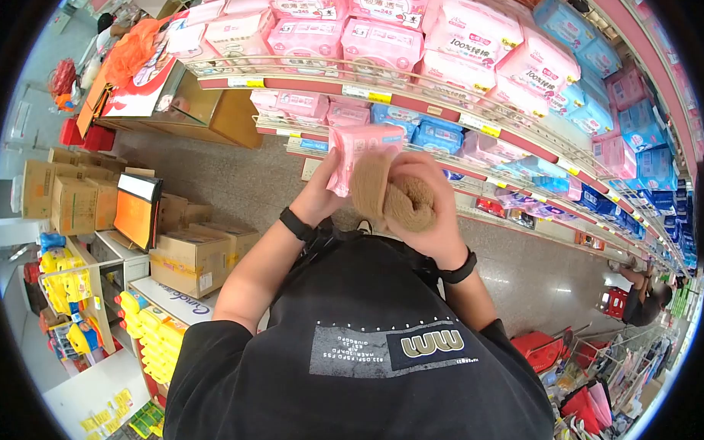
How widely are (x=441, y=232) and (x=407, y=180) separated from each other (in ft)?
0.26

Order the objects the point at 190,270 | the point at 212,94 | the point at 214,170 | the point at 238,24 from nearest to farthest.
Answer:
the point at 238,24
the point at 190,270
the point at 212,94
the point at 214,170

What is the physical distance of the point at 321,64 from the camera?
284 mm

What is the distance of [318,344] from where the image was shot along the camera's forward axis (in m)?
0.20

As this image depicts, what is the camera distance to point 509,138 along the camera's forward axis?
0.33 metres

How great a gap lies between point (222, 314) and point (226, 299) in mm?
26

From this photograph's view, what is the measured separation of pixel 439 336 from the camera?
209 mm

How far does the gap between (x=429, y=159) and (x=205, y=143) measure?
6.070 feet

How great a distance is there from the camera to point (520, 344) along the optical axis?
131.7 centimetres

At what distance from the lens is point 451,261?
28.6 centimetres

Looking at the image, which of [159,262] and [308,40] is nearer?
[308,40]

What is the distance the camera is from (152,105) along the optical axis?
587 mm

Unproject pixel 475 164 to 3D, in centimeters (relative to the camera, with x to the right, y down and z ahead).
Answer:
(34.8, -15.6, 58.9)

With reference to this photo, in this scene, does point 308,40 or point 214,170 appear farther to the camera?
point 214,170

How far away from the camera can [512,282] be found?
4.972 feet

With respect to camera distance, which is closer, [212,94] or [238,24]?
[238,24]

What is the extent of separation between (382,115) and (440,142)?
163 millimetres

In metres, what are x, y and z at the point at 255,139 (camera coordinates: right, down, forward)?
(-0.664, -0.547, 1.453)

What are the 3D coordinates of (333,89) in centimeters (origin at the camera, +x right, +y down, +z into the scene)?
(-3.0, -21.0, 33.9)

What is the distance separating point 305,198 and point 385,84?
0.21 m

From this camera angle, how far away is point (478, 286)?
1.061 feet

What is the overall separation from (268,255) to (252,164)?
4.609ft

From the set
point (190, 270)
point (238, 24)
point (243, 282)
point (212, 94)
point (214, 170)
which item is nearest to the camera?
point (238, 24)
